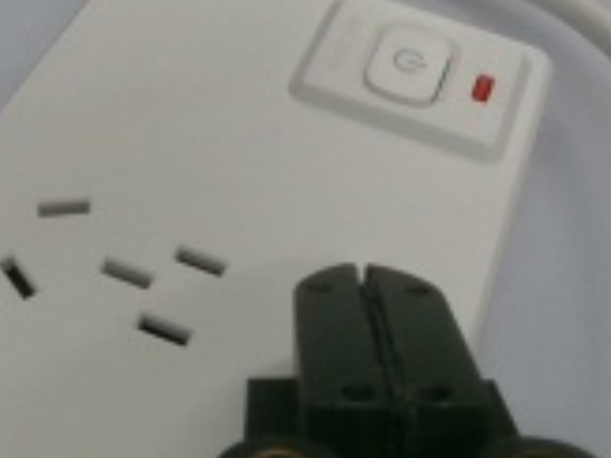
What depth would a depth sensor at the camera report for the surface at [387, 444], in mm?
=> ~77 millimetres
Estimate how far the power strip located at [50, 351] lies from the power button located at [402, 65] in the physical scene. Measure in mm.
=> ~78 millimetres
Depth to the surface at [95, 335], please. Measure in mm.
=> ~114 millimetres
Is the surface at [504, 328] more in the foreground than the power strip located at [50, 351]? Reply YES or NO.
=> NO
